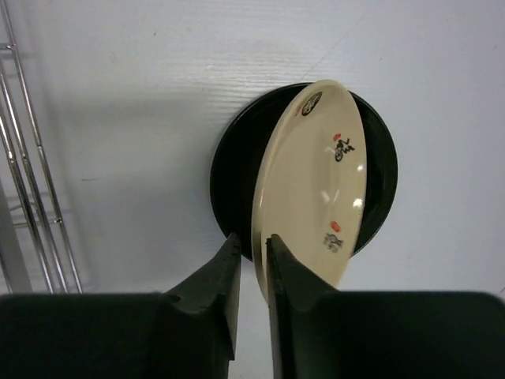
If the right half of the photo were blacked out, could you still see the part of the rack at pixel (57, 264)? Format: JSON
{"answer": "yes"}
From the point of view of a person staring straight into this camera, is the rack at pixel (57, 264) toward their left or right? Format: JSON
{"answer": "right"}
